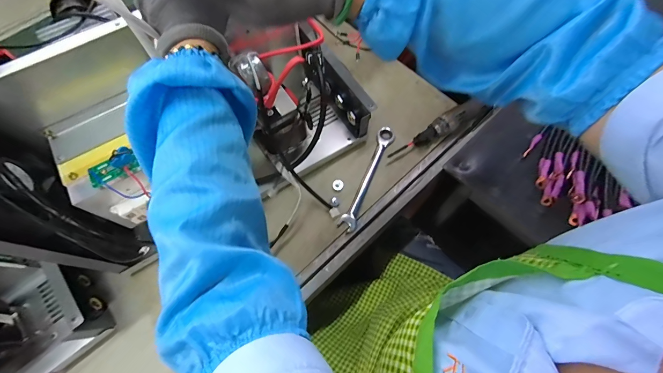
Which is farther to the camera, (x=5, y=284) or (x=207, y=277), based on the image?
(x=5, y=284)

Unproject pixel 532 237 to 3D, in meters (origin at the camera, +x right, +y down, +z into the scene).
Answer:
(0.352, 0.090, 0.528)

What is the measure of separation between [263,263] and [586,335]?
0.203 metres

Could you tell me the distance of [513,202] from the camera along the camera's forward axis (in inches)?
21.09

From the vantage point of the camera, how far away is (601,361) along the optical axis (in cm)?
16.1

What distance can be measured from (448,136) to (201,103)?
18.94 inches

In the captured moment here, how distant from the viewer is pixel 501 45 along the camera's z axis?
261 mm

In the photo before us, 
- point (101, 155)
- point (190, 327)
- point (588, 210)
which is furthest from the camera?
point (588, 210)

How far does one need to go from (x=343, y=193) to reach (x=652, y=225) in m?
0.409

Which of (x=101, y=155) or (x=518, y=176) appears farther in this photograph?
(x=518, y=176)

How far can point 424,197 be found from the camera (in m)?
0.791

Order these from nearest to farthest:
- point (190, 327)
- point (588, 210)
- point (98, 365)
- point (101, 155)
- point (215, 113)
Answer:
1. point (190, 327)
2. point (215, 113)
3. point (101, 155)
4. point (588, 210)
5. point (98, 365)

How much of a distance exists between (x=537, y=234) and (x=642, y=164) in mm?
338

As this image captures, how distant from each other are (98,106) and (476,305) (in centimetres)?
55.0

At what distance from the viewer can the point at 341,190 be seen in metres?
0.570

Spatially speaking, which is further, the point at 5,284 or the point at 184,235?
the point at 5,284

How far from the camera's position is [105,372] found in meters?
0.527

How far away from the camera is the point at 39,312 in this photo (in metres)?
0.498

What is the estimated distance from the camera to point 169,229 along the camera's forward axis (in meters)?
0.216

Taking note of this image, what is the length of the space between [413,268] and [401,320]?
0.562 feet

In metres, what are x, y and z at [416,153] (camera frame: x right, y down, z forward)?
(0.168, -0.066, 0.595)

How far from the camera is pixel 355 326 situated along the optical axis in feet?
2.081

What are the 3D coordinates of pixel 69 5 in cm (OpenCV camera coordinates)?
(-37.1, -25.7, 42.7)
